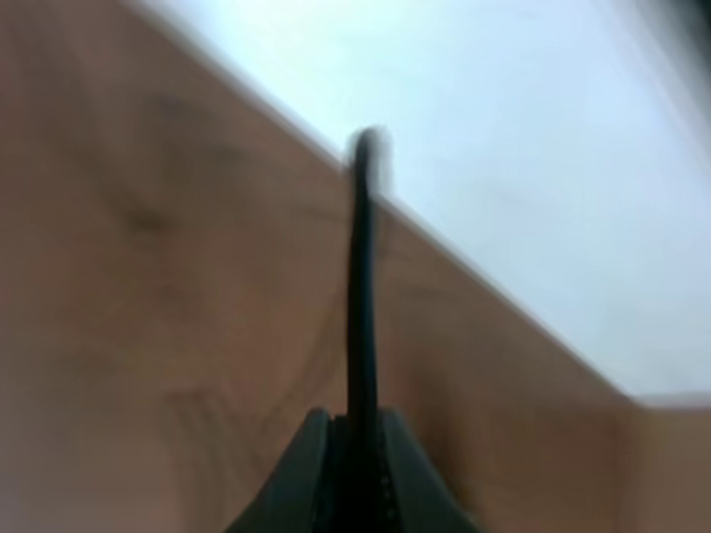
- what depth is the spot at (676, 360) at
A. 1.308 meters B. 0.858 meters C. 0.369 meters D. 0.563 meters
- B
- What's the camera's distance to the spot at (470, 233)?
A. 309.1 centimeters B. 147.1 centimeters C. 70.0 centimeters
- C
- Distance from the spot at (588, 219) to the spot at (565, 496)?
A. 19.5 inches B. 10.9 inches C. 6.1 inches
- A
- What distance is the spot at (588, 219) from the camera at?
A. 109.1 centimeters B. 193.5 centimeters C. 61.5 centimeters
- C
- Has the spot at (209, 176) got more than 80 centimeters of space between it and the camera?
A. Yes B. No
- B
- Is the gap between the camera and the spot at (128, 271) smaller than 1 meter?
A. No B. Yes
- B
